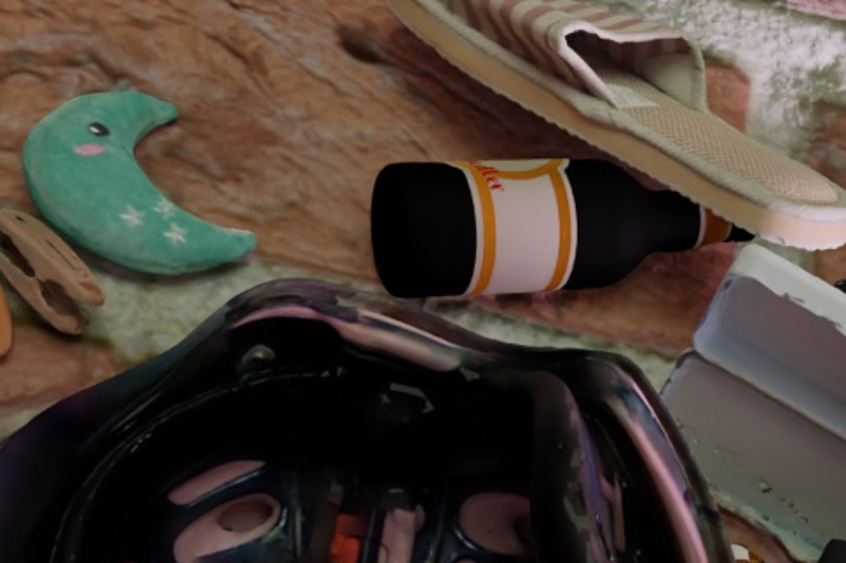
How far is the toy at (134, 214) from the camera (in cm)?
69.1
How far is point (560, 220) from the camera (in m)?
0.707
